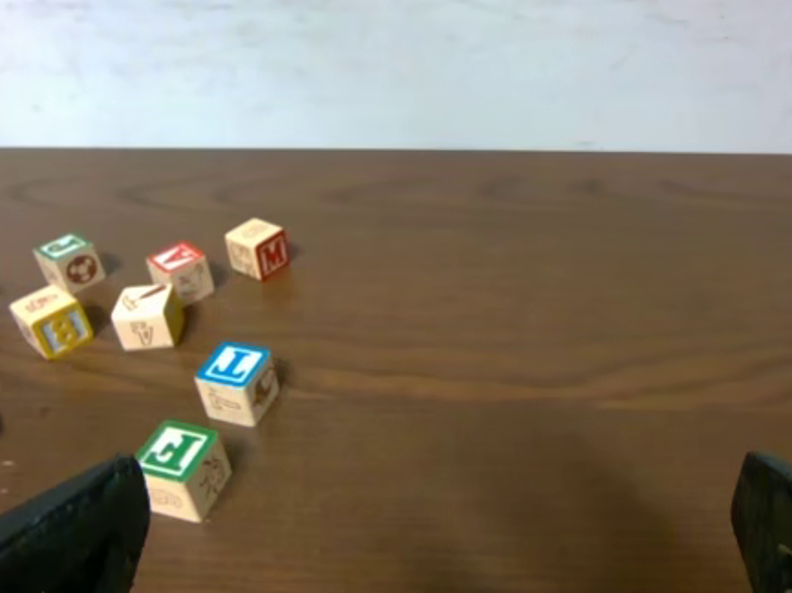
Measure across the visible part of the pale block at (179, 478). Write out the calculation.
Physical size ≈ 3.9 cm
Endpoints: (171, 514), (193, 427)
Size in pixels = √((193 - 171)² + (514 - 427)²) = 90 px
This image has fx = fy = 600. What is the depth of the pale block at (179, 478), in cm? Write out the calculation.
Depth = focal length × physical size / size in pixels = 600 × 3.9 / 90 = 26.0 cm
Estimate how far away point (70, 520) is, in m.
0.074
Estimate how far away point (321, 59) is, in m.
0.555
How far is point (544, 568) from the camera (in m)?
0.249
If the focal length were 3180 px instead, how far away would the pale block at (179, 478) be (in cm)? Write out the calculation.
Depth = focal length × physical size / size in pixels = 3180 × 3.9 / 90 = 137.8 cm
